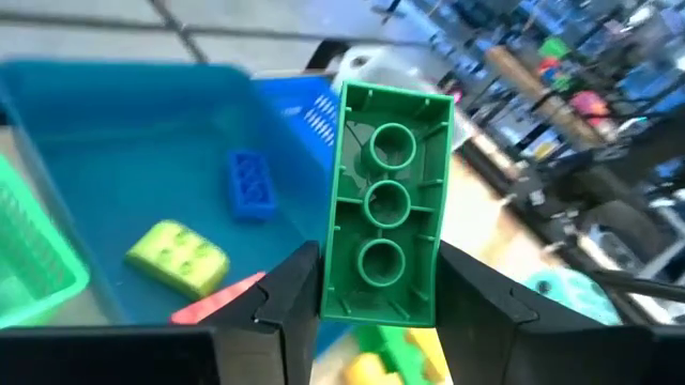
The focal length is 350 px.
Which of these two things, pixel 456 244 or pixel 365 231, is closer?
pixel 365 231

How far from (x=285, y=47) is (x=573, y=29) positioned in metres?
2.65

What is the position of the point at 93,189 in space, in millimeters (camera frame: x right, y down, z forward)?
(-184, -4, 252)

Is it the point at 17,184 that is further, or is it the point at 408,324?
the point at 17,184

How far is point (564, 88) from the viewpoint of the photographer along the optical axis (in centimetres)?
162.4

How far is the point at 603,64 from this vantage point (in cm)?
153.9

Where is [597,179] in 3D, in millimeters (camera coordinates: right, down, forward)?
(375, -25, 509)

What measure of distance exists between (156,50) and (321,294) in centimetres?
198.0

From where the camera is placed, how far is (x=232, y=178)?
297 mm

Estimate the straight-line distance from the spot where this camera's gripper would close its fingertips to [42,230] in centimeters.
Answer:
17.1

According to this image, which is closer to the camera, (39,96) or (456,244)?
(39,96)

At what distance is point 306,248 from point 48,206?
0.21 metres

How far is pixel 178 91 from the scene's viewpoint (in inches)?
12.14

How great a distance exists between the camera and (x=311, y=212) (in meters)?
0.32

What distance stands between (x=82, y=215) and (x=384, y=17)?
14.672 feet

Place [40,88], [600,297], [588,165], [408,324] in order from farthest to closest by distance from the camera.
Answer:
[588,165]
[600,297]
[40,88]
[408,324]

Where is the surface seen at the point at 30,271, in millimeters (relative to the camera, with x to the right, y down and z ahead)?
(-168, 40, 183)

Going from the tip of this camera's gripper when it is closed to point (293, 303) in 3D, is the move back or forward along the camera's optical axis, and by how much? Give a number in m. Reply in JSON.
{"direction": "back", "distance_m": 0.043}

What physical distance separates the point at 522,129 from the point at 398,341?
118.45 inches

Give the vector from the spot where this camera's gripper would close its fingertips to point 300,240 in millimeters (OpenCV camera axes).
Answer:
(-52, 22, 215)

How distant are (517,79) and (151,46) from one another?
1767 millimetres

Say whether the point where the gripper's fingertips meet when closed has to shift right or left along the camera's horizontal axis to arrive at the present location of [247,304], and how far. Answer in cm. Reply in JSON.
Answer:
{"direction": "left", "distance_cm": 2.8}

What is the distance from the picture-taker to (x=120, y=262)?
0.23 m

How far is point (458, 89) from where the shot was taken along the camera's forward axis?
2329 millimetres

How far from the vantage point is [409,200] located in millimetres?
95

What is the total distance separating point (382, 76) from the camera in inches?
23.91

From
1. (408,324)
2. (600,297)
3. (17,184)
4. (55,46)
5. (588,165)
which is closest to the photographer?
(408,324)
